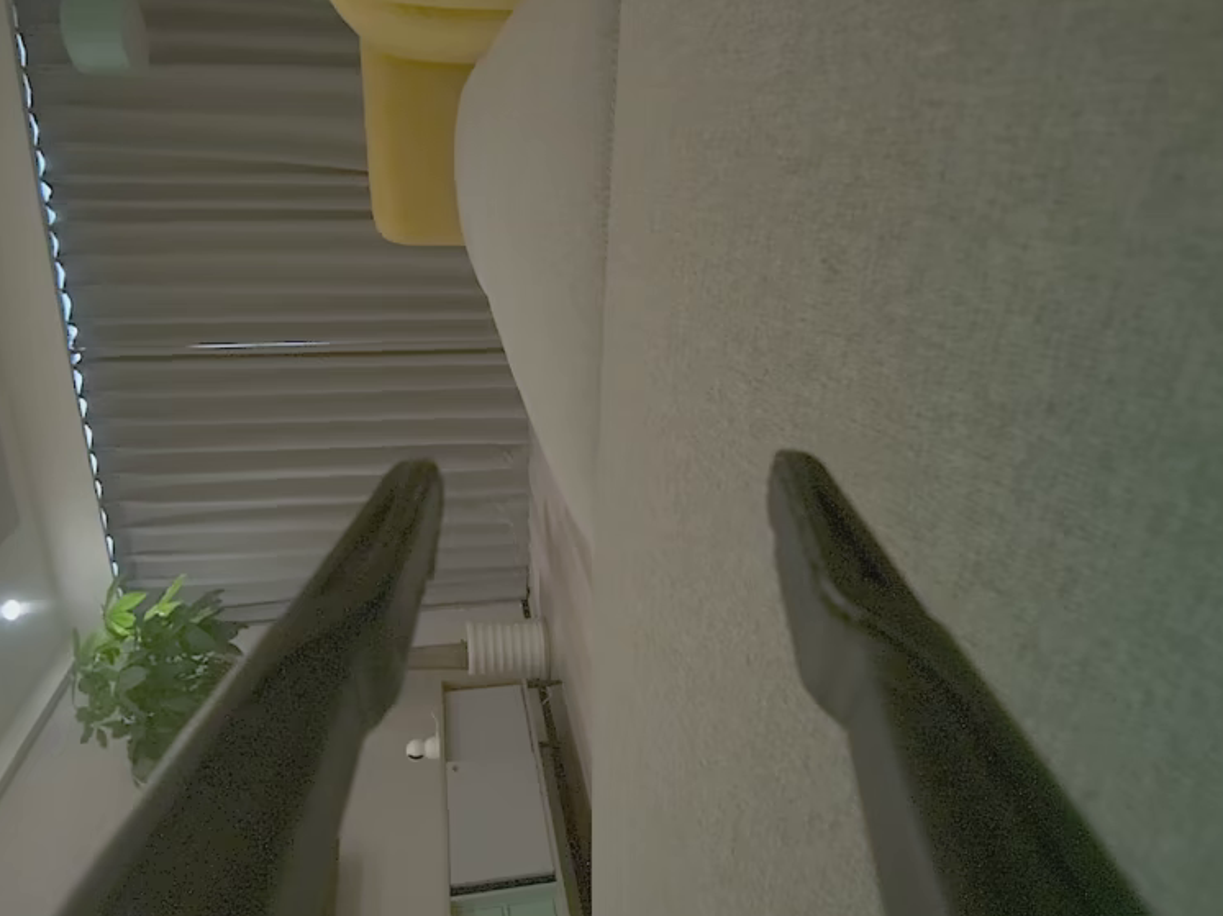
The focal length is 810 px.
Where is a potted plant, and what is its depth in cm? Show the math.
Position in the image: (158, 656)
Edge pixels: (84, 741), (188, 603)
Size in pixels = sqrt((188 - 84)^2 + (741 - 603)^2) = 173 px
Real size ≈ 65.9 cm
Distance = focal length * real size / size in pixels = 810 * 65.9 / 173 = 308.5 cm
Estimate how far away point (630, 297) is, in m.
0.35
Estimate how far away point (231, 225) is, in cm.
356.5
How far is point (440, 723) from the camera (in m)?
3.05
